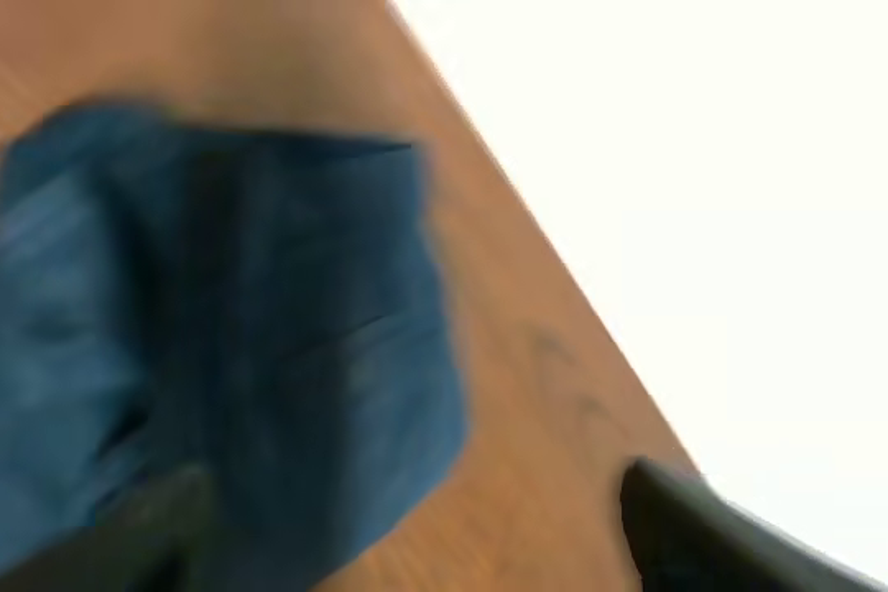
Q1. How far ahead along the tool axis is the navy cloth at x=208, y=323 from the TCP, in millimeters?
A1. 159 millimeters

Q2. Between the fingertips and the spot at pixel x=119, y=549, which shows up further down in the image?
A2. the spot at pixel x=119, y=549

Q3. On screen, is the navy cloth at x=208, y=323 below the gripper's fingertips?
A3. no

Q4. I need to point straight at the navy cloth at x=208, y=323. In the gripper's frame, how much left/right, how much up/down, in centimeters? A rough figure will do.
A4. left: 10 centimeters, down: 5 centimeters

